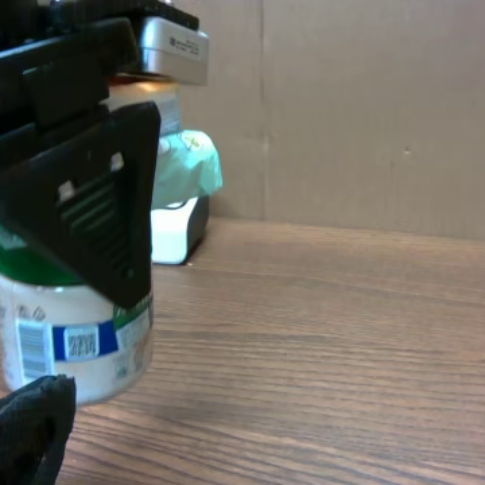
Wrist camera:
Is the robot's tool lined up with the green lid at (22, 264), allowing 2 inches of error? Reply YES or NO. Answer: NO
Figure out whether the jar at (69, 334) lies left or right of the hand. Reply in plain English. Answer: Aligning the TCP with the jar at (69, 334) requires a shift to the left.
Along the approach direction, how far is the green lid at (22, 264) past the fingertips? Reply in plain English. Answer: Measured along the approach axis, the fingertips are short of the green lid at (22, 264) by 6.6 centimeters.
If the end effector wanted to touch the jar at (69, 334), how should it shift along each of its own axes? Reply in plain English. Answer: Using the gripper's own axes, the move from the fingertips to the jar at (69, 334) is 8.2 centimeters left, 3.1 centimeters down and 6.4 centimeters forward.
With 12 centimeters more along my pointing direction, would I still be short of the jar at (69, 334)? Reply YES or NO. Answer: NO
